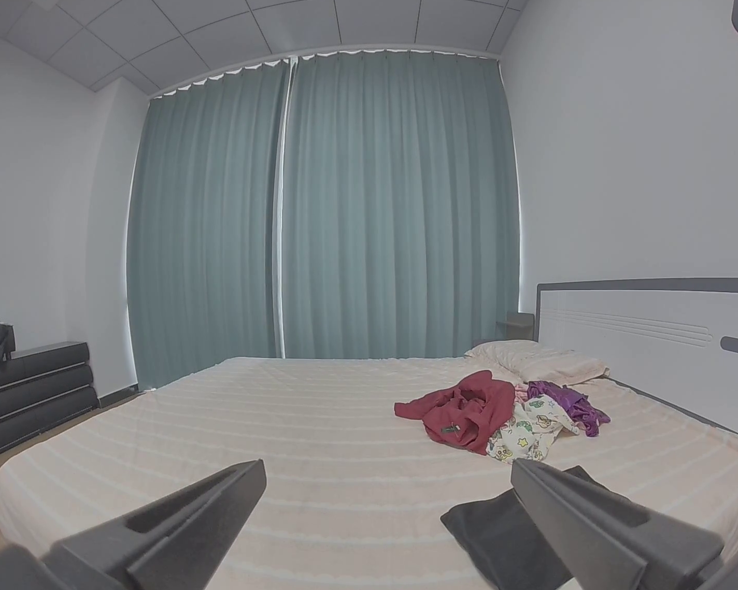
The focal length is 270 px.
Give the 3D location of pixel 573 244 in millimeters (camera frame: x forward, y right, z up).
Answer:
(1203, 1075, 303)

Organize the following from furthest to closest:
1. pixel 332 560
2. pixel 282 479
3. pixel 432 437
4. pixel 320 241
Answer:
pixel 320 241
pixel 432 437
pixel 282 479
pixel 332 560

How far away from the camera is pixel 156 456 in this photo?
0.492 metres

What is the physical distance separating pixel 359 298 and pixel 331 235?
48.5 cm

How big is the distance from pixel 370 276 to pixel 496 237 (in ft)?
3.200

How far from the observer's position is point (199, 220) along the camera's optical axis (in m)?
1.949

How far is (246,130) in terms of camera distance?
1.944 m

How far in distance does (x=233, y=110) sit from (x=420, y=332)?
238.7 centimetres

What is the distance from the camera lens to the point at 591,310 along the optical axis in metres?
1.020

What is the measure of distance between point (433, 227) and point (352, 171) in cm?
71.1

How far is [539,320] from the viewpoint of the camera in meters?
1.487

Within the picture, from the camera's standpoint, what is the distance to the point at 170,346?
6.389ft

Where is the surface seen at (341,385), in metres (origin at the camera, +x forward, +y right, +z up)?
(1.081, -0.117, -0.377)

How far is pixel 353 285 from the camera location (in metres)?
1.897

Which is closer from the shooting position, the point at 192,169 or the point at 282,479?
the point at 282,479

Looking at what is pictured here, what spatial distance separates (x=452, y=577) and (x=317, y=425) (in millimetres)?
557

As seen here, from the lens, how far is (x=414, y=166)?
188.1 centimetres

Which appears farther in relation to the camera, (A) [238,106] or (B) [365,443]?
(A) [238,106]

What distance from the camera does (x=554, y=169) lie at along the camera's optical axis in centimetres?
133.6

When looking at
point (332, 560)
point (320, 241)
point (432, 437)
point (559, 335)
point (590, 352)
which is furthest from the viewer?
point (320, 241)

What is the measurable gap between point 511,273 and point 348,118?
5.580 ft

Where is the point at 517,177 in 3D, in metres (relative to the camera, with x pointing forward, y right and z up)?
(1.822, 1.113, 0.927)

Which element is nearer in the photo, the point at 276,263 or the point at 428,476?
the point at 428,476
